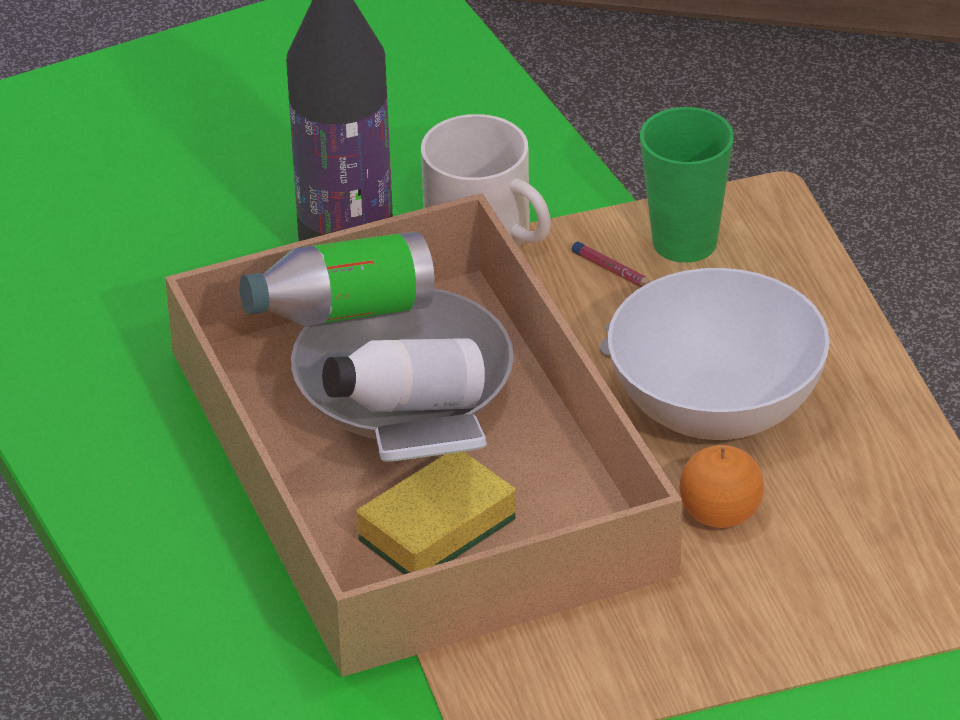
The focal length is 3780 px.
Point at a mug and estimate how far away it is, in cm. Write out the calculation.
Pixel: (485, 169)
Endpoints: (422, 183), (528, 179)
Span in pixels = √((528 - 422)² + (183 - 179)²) = 106 px
Actual span ≈ 8.3 cm
Distance = focal length × actual span / span in pixels = 3780 × 8.3 / 106 = 296.0 cm
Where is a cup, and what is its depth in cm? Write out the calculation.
Pixel: (686, 180)
Endpoints: (687, 107), (687, 262)
Span in pixels = 262 - 107 = 155 px
Actual span ≈ 12.3 cm
Distance = focal length × actual span / span in pixels = 3780 × 12.3 / 155 = 300.0 cm
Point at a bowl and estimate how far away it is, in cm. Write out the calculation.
Pixel: (718, 351)
Endpoints: (610, 354), (827, 354)
Span in pixels = 827 - 610 = 217 px
Actual span ≈ 16.2 cm
Distance = focal length × actual span / span in pixels = 3780 × 16.2 / 217 = 282.2 cm
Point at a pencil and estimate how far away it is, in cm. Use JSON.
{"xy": [609, 264], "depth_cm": 297.9}
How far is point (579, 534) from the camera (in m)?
2.657
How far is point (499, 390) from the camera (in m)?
2.812
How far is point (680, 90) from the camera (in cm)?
450.3
